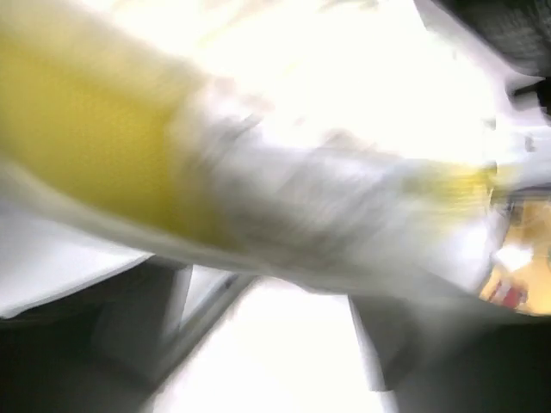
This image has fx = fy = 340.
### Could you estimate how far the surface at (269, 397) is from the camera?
About 13.8 in.

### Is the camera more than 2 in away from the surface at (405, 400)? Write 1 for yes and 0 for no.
1

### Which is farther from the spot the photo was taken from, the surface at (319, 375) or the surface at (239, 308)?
The surface at (319, 375).

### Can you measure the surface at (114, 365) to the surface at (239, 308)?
About 9.8 in.

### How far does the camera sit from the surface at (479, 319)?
About 2.4 in.

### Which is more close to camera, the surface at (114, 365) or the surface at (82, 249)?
The surface at (114, 365).

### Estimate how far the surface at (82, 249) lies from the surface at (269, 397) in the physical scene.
About 9.4 in.

